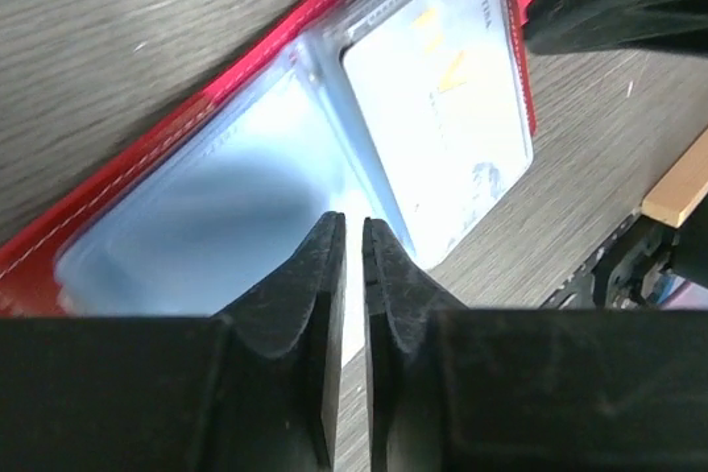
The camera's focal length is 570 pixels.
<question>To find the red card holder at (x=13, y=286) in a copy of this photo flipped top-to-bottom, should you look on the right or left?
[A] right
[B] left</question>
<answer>B</answer>
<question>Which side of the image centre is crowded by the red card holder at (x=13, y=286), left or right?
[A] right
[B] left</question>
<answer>B</answer>
